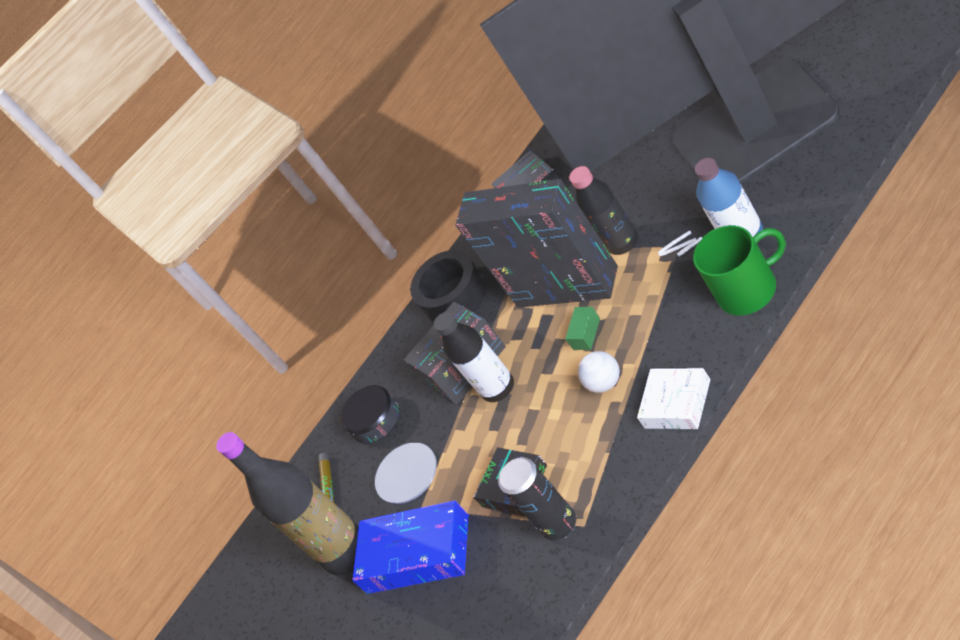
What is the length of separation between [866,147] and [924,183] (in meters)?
1.060

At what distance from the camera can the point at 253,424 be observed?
3746mm

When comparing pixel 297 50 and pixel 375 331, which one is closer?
pixel 375 331

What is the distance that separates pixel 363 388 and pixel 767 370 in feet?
3.516

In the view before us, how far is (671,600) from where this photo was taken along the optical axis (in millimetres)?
2952

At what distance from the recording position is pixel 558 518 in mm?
2064

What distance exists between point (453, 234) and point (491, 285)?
138.7 cm

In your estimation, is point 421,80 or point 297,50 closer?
point 421,80

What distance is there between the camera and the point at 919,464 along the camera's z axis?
2.879 metres

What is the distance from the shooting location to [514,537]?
84.06 inches

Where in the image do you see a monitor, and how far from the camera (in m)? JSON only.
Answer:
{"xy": [660, 71], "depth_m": 2.239}

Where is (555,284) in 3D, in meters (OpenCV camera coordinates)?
(0.109, -0.051, 2.304)

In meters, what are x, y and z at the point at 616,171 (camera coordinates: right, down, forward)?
(0.209, -0.228, 2.451)

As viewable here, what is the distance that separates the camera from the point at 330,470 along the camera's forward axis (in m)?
2.354

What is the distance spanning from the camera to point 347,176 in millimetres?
4124

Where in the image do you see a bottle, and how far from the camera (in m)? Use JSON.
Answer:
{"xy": [603, 212], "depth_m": 2.276}

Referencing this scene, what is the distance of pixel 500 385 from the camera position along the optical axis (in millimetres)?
2270

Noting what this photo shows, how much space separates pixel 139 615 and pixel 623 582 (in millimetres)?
1171

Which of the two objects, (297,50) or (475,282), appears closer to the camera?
(475,282)
